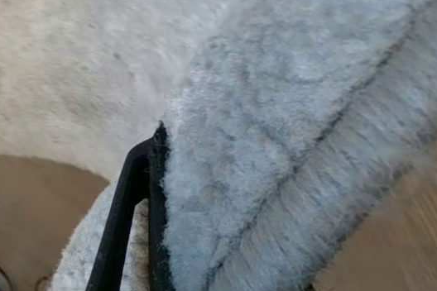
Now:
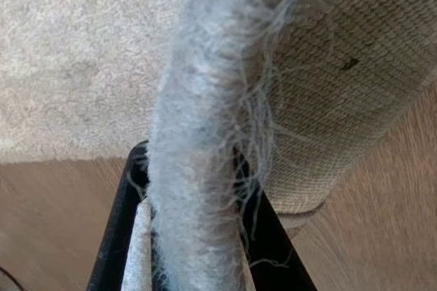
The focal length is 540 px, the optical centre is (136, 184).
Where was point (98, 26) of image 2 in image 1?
out of view
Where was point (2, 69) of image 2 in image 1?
out of view
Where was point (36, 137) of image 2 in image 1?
out of view
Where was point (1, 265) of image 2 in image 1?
out of view
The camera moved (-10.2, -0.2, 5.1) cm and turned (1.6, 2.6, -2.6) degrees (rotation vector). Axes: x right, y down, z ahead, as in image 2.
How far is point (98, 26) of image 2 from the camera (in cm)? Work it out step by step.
Same point in image 1: out of view, so can't triangulate
Depth by eye ≈ 38.0 cm
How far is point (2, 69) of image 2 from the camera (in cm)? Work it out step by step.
Same point in image 1: out of view, so can't triangulate
Depth by eye ≈ 46.1 cm
